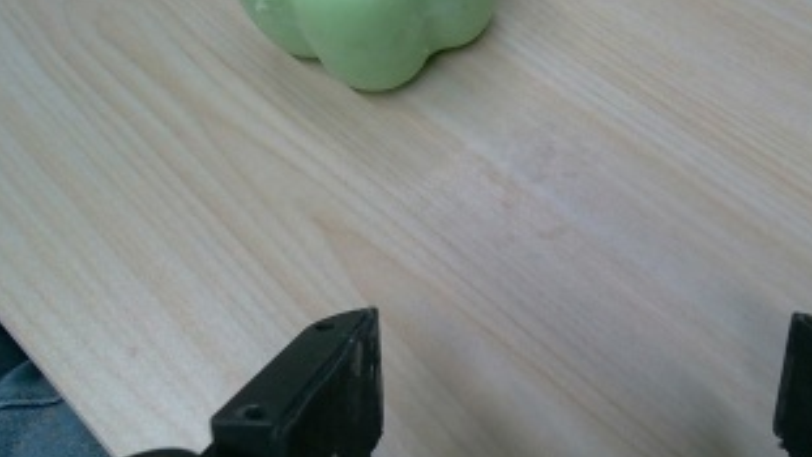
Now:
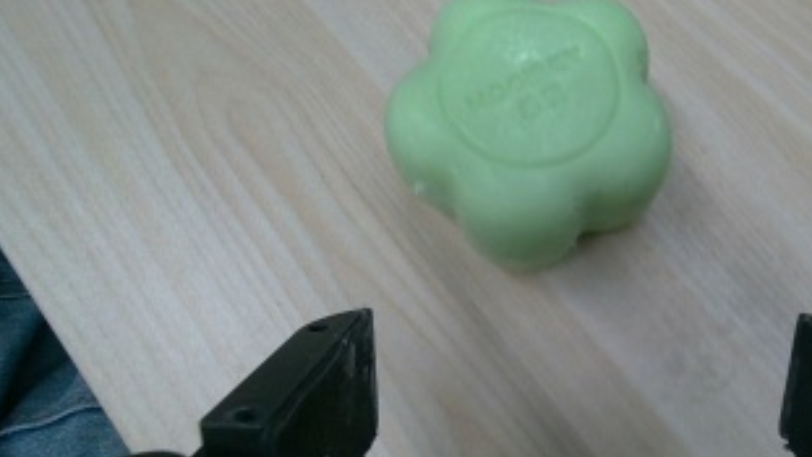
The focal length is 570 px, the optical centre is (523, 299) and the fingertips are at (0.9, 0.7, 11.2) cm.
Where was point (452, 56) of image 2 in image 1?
out of view
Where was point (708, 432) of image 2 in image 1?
[589, 202]
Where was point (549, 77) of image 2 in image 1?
out of view
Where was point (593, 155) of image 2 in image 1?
out of view
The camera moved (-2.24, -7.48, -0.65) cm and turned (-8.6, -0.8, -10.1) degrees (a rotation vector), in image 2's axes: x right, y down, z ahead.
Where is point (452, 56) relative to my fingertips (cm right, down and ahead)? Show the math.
In image 1: out of view, so can't triangulate
Estimated depth ≈ 12.3 cm
Right of the camera = (x - centre x) · depth / focal length = (452 - 523) · 12.3 / 570 = -1.5 cm
Down from the camera = (y - centre y) · depth / focal length = (56 - 299) · 12.3 / 570 = -5.2 cm
From the fingertips = (right, down, depth) - fingertips = (-1.5, -5.2, 12.3) - (0.9, 0.7, 11.2) = (-2.4, -5.9, 1.1) cm
Between the fingers? no
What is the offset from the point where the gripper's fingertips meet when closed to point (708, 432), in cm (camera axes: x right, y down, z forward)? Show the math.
In image 1: (589, 202)
Lens distortion: small
Corrected for the turn = (589, 202) rotated by (8.6, 0.8, 10.1) degrees = (624, 126)
Shift in y = 126 - 432 = -306 px
Pixels from centre = 126 - 299 = -173 px
Depth = (focal length · move down - pixels from centre · move ahead) / shift = (570 · (-7.48) - (-173) · (-0.65)) / (-306) = (-4263.6 - 112.45) / (-306) = -4376.05 / (-306) = 14.3 cm
Right of the camera = (x - centre x) · depth / focal length = (708 - 523) · 14.3 / 570 = 4.6 cm
Down from the camera = (y - centre y) · depth / focal length = (432 - 299) · 14.3 / 570 = 3.3 cm
From the fingertips = (right, down, depth) - fingertips = (4.6, 3.3, 14.3) - (0.9, 0.7, 11.2) = (3.7, 2.6, 3.1) cm
Between the fingers? no
